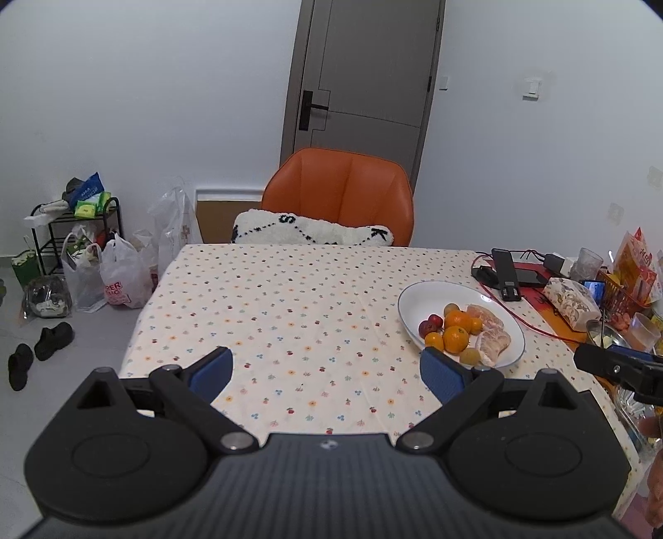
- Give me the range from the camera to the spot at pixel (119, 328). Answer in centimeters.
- 130 centimeters.
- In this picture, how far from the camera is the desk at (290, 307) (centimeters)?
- 46 centimeters.
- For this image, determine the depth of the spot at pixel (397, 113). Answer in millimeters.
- 1686 millimeters.
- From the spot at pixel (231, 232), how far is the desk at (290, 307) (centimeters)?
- 143 centimeters.
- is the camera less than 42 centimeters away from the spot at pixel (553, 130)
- Nope.
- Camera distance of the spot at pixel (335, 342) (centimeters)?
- 41 centimeters.
